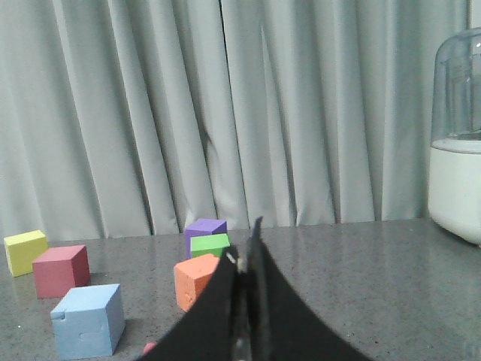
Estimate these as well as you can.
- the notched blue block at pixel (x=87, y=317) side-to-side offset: Left: 175 millimeters.
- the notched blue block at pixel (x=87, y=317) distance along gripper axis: 238 millimeters.
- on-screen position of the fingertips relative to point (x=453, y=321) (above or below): Above.
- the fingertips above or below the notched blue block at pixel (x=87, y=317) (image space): Above.
